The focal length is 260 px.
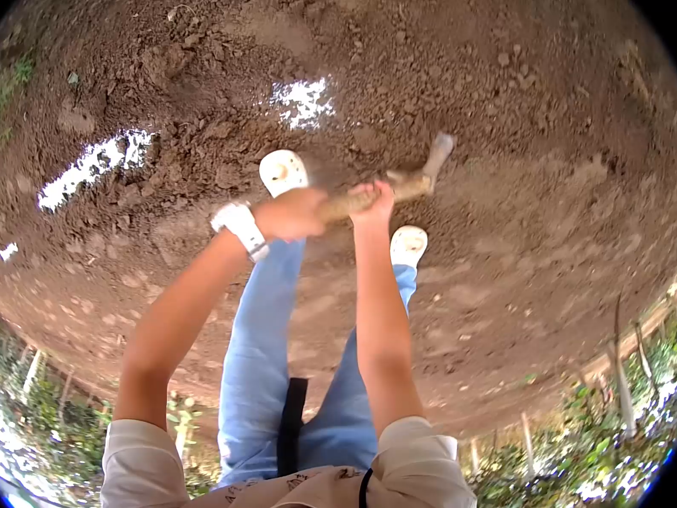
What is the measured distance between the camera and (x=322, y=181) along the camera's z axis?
0.708 metres

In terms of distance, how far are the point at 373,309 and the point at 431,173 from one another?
0.452 meters

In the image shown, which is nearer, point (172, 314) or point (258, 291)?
point (172, 314)

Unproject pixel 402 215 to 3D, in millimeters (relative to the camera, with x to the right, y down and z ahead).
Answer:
(194, -117, 781)

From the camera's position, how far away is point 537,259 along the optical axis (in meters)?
0.940

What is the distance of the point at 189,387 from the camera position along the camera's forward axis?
6.539ft

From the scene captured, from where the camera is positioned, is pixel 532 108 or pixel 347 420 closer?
pixel 347 420

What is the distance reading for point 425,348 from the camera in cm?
133.3

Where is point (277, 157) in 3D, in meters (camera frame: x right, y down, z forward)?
(-0.144, -0.232, 0.591)

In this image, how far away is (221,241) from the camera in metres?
0.220

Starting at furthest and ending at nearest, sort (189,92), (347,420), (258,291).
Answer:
(189,92) → (258,291) → (347,420)

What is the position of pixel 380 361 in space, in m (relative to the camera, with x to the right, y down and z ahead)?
(0.052, 0.129, 0.298)

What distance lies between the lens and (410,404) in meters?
0.250

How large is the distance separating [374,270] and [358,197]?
112mm

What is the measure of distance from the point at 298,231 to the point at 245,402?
0.921 ft

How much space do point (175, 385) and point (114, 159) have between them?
92.50 inches

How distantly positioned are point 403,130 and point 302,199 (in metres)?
0.471

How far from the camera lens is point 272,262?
1.498ft

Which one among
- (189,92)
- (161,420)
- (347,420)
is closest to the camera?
(161,420)

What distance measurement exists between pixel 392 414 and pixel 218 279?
0.234 meters

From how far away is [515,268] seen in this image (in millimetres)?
972

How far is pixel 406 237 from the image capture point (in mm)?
781
